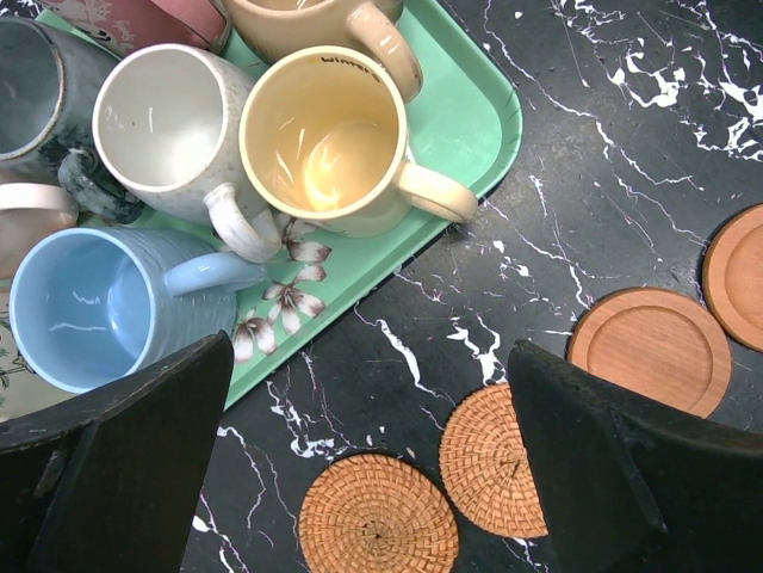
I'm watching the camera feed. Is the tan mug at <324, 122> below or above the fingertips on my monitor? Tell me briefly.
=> In the photo, the tan mug at <324, 122> is above the fingertips.
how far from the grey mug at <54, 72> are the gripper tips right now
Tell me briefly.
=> The fingertips are 0.263 meters from the grey mug at <54, 72>.
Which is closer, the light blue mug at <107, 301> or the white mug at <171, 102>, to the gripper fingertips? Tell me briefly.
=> That would be the white mug.
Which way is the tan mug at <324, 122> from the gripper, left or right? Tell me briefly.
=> Left, as far as I can tell.
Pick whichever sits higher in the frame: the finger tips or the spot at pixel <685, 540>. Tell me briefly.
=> The finger tips are higher in the frame.
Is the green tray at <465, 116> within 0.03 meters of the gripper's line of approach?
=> no
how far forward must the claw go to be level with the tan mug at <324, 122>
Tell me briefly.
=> The tan mug at <324, 122>: 0.176 meters.
